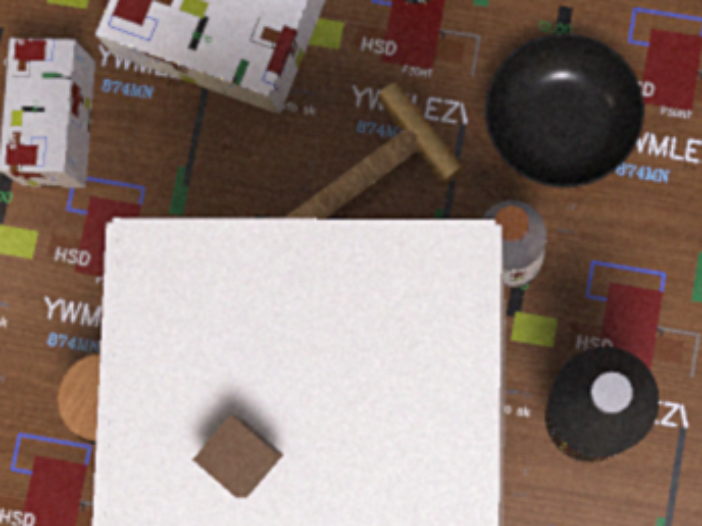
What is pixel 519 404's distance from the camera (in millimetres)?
1355

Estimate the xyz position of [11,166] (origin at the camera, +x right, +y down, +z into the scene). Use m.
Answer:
(-0.325, -0.092, 1.382)

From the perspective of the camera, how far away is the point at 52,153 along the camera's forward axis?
4.526ft

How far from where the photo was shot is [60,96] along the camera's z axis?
1389 mm

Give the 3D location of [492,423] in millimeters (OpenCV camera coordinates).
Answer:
(90, 102, 881)

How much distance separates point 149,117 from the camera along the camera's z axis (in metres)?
1.448

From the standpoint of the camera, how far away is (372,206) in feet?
4.612

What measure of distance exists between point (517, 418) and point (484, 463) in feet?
1.581

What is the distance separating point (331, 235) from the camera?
915 millimetres

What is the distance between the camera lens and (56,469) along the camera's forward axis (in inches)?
55.01

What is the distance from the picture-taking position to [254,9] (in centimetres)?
138.7

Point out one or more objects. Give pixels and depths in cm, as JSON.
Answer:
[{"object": "cube", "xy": [237, 457], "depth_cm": 86.0}, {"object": "box", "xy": [213, 13], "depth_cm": 139.1}, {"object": "bottle", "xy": [519, 241], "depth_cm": 123.2}]

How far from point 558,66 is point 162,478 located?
0.682m
